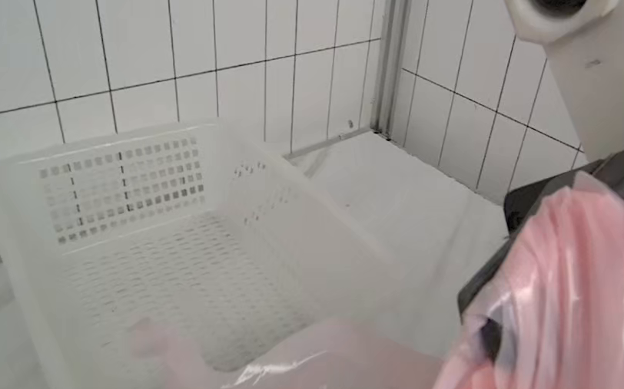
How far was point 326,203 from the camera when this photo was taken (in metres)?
0.488

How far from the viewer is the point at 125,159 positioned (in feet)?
1.885

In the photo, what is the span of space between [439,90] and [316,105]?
0.196 metres

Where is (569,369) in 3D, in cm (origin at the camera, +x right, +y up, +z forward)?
(5.2, -3.3, 9.8)

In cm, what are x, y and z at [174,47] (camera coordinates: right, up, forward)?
(-15.8, 16.1, 62.8)

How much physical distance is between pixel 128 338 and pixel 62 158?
191mm

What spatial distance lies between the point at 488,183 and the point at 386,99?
229mm

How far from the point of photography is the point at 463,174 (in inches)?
32.43

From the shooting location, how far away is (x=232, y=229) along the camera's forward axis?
1.987 feet

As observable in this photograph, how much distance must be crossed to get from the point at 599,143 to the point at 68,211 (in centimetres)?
51.8

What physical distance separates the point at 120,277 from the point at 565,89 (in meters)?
0.466

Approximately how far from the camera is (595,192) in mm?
117

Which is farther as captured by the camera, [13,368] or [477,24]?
[477,24]

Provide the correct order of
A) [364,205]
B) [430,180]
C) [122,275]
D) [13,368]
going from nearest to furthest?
[13,368], [122,275], [364,205], [430,180]

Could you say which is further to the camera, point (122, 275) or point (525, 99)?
point (525, 99)

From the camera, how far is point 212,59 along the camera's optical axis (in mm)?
668

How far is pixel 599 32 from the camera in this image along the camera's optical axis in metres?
0.158

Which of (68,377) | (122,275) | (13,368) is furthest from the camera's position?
(122,275)

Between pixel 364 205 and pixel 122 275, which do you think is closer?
pixel 122 275

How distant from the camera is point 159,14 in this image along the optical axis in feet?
1.971

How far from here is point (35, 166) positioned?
522 mm

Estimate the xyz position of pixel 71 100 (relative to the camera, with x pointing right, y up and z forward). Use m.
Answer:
(-0.252, 0.093, 0.576)
